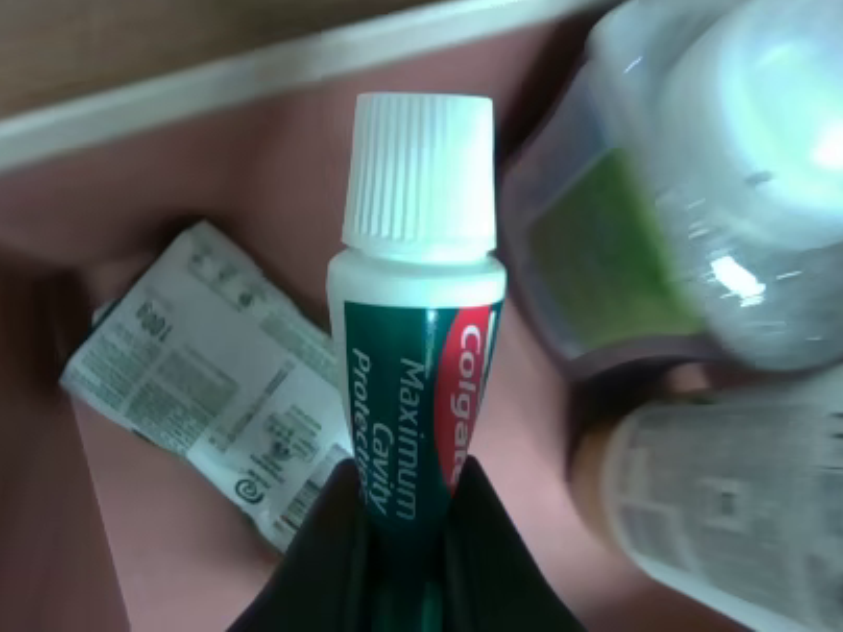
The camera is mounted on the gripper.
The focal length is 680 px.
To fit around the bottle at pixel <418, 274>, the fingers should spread two centimetres.
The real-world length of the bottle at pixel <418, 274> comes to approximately five centimetres.
